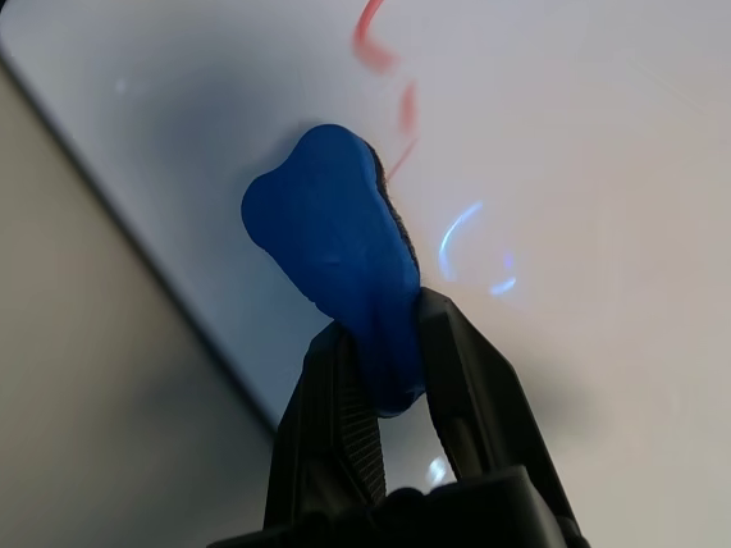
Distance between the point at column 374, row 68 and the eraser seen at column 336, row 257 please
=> about 5.5 centimetres
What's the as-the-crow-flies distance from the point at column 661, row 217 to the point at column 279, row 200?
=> about 9.6 centimetres
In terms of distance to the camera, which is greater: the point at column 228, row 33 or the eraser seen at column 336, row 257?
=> the point at column 228, row 33
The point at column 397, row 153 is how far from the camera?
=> about 14.2 centimetres
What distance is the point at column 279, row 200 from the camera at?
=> about 12.7 centimetres
